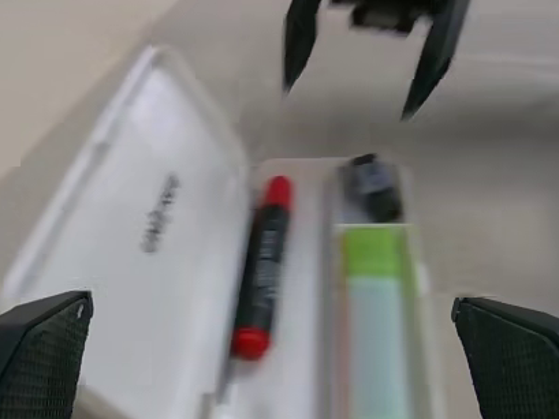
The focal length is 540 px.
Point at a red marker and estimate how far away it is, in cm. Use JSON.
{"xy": [263, 269], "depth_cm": 25.2}
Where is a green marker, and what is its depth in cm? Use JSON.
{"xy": [376, 326], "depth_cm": 22.3}
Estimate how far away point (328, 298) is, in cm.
24.4
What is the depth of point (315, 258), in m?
0.264
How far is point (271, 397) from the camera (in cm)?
21.7
